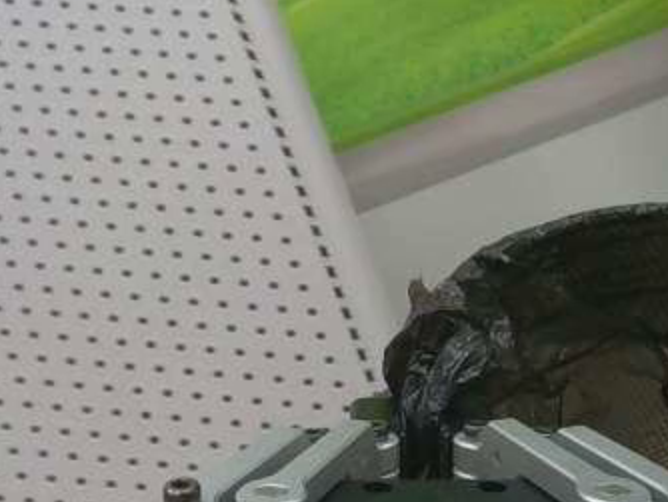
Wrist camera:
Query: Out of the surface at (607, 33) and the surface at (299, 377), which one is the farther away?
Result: The surface at (607, 33).
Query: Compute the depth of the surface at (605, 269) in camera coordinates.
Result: 280 mm.
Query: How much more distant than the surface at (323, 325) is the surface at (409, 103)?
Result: 541 mm.
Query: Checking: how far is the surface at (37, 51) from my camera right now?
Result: 520 mm.
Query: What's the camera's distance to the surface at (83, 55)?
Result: 518 mm.
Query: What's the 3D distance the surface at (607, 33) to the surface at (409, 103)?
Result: 281 mm.
